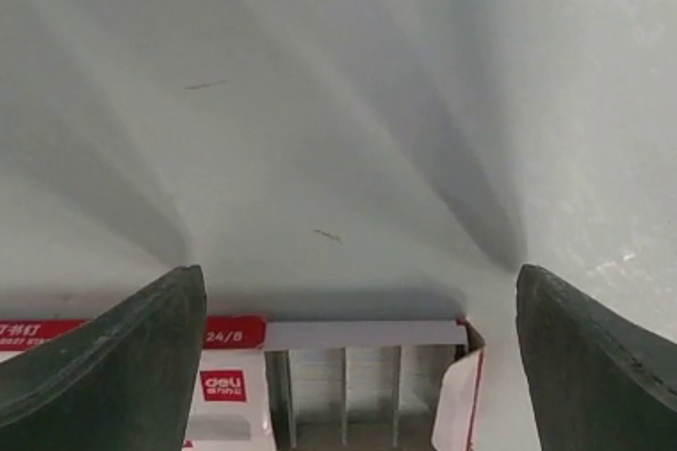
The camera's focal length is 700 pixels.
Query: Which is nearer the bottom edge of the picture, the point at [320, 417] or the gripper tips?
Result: The point at [320, 417].
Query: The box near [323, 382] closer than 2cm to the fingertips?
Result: No.
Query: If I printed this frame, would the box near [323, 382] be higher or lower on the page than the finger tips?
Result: Lower.
